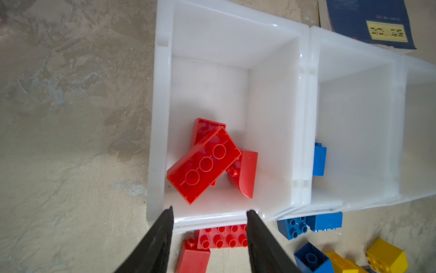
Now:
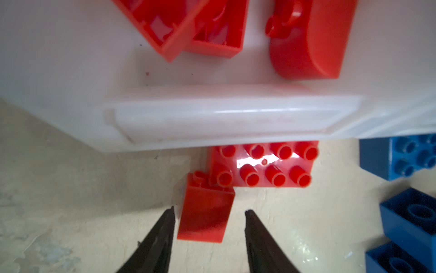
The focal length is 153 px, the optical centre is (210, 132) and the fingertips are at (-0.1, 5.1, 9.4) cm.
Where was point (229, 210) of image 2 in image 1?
[207, 263]
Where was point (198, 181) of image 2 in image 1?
[190, 245]
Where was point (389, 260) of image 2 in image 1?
out of view
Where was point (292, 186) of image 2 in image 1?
[239, 246]
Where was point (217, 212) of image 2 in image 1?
[200, 265]
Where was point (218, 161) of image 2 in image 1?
[202, 234]
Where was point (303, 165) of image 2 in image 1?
[245, 234]
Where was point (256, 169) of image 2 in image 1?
[221, 237]
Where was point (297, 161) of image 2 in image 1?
[242, 232]
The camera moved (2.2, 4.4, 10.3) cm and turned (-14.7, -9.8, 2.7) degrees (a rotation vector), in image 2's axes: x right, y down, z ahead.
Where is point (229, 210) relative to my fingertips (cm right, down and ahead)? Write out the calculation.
Match in image 1: (207, 263)
Lens distortion: small
Corrected for the turn = (207, 263) rotated by (14.7, 9.8, -2.7) degrees = (236, 207)
Parallax in x = 236 − 229 = 7 px, too small to triangulate
Estimated depth ≈ 10.1 cm
Right of the camera ≈ 1.2 cm
Down from the camera ≈ 4.8 cm
Offset = (right, down, depth) − fingertips = (1.2, 4.8, 10.1) − (-0.1, 5.1, 9.4) = (1.3, -0.3, 0.7) cm
Between the fingers? maybe
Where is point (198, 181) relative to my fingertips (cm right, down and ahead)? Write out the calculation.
Match in image 1: (190, 245)
Lens distortion: small
Corrected for the turn = (190, 245) rotated by (14.7, 9.8, -2.7) degrees = (221, 193)
Parallax in x = 221 − 198 = 23 px
Pixels from centre = 221 − 210 = 11 px
Depth = (focal length × move right − pixels from centre × move ahead) / parallax = (153 × 2.2 − 11 × 10.3) / 23 = (336.6 − 113.3) / 23 = 223.3 / 23 = 9.7 cm
Right of the camera ≈ -0.8 cm
Down from the camera ≈ 2.9 cm
Offset = (right, down, depth) − fingertips = (-0.8, 2.9, 9.7) − (-0.1, 5.1, 9.4) = (-0.7, -2.2, 0.3) cm
Between the fingers? maybe
